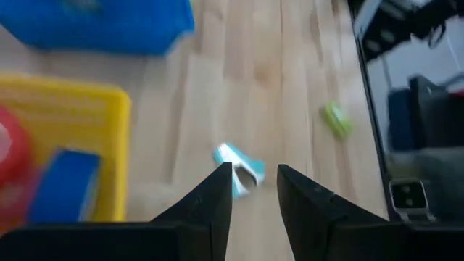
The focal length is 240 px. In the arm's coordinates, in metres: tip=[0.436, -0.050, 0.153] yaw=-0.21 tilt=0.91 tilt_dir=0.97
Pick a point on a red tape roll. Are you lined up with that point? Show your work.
Red tape roll: at (11, 159)
Spot straight below the gripper: (183, 212)
Gap right in the picture ≈ -0.117 m
Gap up in the picture ≈ 0.015 m
Picture right, in the arm's axes = (cos(yaw), sin(yaw)) = (cos(-0.21), sin(-0.21)) = (0.978, -0.208)
Picture up, in the arm's axes = (-sin(yaw), cos(yaw)) = (0.208, 0.978)
Move = gap right × picture right + gap up × picture up = -0.117 × (0.978, -0.208) + 0.015 × (0.208, 0.978) = (-0.111, 0.039) m
Target = tip + move = (0.436, -0.050) + (-0.111, 0.039) = (0.325, -0.011) m
Distance to move = √((-0.111)² + 0.039²) = 0.118 m
Lined up (within 0.02 m)? 0.118 ≥ 0.02, so no
